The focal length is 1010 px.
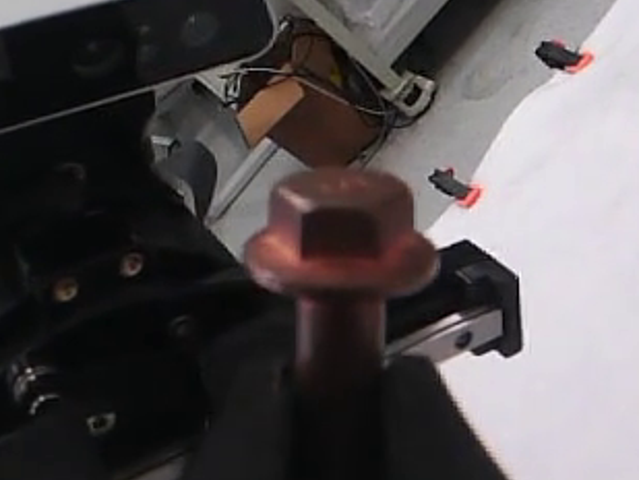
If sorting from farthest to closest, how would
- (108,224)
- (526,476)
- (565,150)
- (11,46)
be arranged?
(565,150), (526,476), (108,224), (11,46)

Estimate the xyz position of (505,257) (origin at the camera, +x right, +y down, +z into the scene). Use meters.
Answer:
(0.118, 0.011, 0.650)

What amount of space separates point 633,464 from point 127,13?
1.354ft

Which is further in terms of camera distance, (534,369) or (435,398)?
(534,369)

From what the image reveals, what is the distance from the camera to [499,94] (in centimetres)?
214.5

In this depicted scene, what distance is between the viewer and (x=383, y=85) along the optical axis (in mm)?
2319

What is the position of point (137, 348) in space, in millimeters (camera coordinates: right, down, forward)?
(-26, 15, 150)

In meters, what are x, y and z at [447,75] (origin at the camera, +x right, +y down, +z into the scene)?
(0.303, -0.387, 2.370)

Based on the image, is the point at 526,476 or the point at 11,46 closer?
the point at 11,46

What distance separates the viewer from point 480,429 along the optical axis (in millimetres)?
583

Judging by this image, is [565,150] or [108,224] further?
[565,150]

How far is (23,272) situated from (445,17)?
98.16 inches

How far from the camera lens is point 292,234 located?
4.16 inches

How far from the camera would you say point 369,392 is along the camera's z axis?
0.11 meters

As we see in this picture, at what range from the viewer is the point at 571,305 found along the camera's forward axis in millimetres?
580

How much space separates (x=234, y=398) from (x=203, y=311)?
4.5cm

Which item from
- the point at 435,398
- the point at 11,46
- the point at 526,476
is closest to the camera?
the point at 435,398

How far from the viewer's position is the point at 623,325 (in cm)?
54.4

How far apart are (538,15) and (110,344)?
2.19 meters

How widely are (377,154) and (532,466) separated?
74.77 inches

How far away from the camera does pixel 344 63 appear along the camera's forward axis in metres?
2.35

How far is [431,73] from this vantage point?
2443 mm
